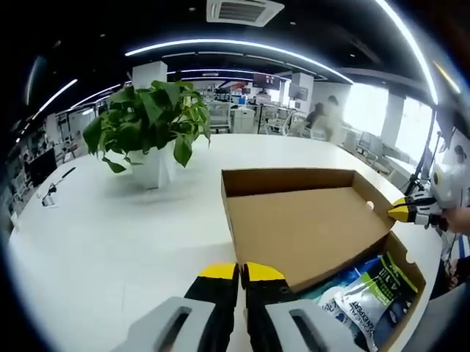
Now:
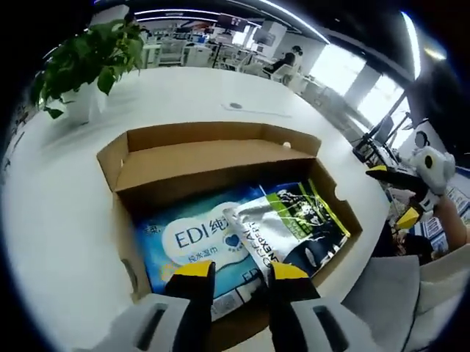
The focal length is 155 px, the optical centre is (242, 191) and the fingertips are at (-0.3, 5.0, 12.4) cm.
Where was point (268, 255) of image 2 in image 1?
[366, 323]
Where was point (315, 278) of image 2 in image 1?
[395, 331]
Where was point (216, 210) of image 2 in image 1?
[326, 295]
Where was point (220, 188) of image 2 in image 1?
[330, 277]
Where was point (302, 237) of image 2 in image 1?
[387, 304]
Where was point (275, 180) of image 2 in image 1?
[363, 258]
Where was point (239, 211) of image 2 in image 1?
[344, 295]
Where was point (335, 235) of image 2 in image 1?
[408, 293]
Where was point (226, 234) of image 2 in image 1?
[335, 314]
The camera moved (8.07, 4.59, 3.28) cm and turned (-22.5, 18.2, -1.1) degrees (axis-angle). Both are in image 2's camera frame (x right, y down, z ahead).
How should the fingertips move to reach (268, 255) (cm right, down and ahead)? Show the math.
Match in image 1: (366, 323)
Lens distortion: too large to triangulate
Depth by eye ≈ 15.1 cm
Right of the camera ≈ 2.8 cm
Down from the camera ≈ 6.7 cm
Offset = (right, down, depth) - fingertips = (2.8, 6.7, 15.1) - (-0.3, 5.0, 12.4) = (3.1, 1.7, 2.7) cm
Between the fingers? no
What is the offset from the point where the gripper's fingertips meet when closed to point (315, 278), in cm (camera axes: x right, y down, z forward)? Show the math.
Match in image 1: (395, 331)
Lens distortion: too large to triangulate
Depth by eye ≈ 14.1 cm
Right of the camera ≈ 8.3 cm
Down from the camera ≈ 9.8 cm
Offset = (right, down, depth) - fingertips = (8.3, 9.8, 14.1) - (-0.3, 5.0, 12.4) = (8.6, 4.8, 1.7) cm
Between the fingers? no
